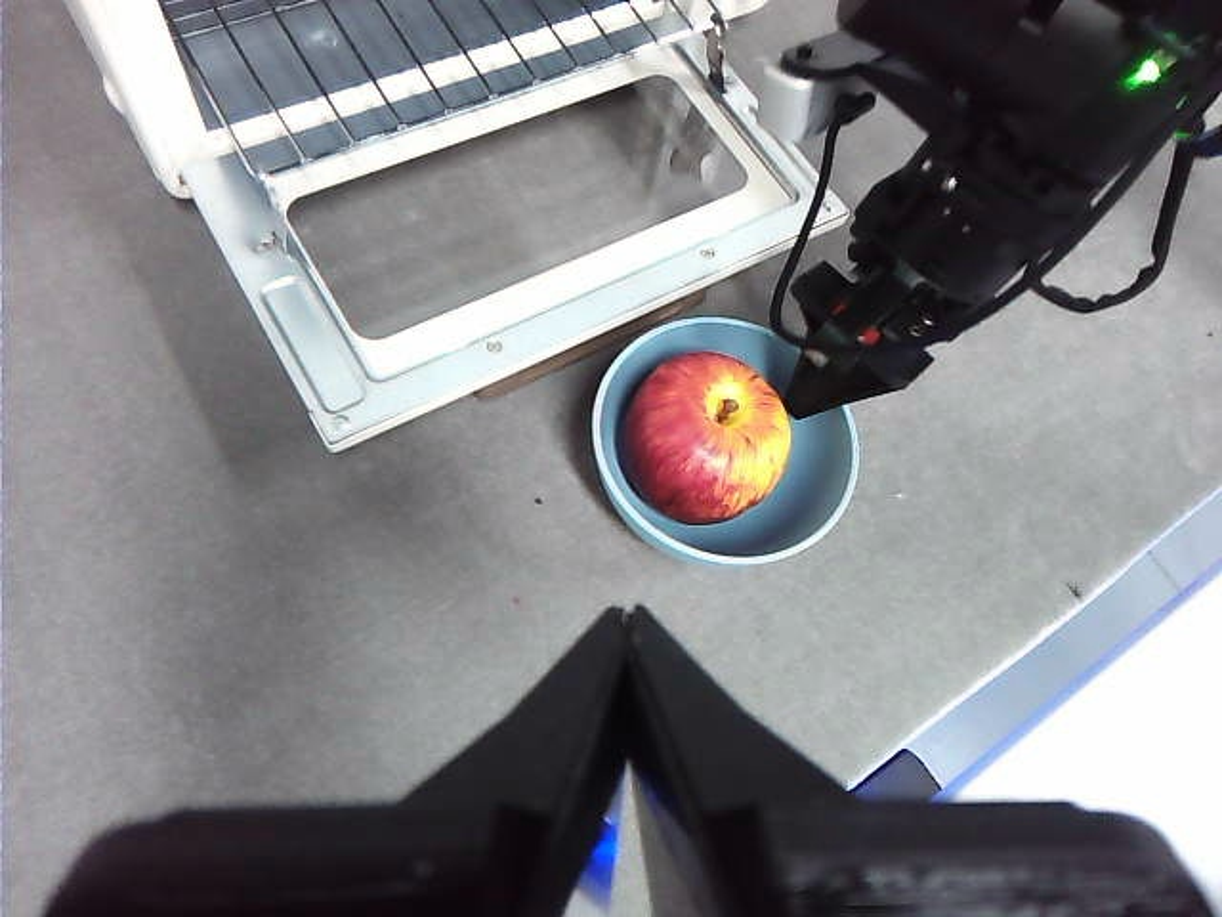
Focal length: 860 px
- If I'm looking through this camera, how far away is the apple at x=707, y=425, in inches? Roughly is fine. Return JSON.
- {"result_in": 14}
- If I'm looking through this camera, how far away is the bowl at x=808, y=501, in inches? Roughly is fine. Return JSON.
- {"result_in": 15}
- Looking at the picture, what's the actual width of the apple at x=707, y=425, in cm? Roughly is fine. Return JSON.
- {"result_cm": 7}
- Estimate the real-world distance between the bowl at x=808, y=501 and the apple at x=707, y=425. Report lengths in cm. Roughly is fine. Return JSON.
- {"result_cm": 6}
